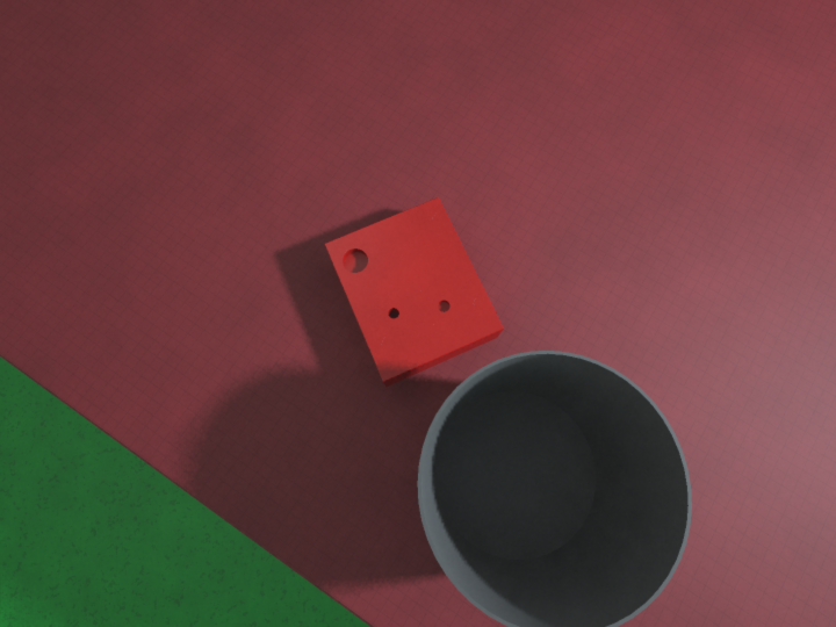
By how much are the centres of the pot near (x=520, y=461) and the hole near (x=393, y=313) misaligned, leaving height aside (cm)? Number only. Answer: 13.9
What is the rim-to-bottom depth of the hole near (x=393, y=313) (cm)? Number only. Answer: 1.4
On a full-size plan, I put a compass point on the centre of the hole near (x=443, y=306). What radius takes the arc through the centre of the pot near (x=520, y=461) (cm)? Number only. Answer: 12.5
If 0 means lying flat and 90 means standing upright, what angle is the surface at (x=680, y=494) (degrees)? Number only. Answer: 89
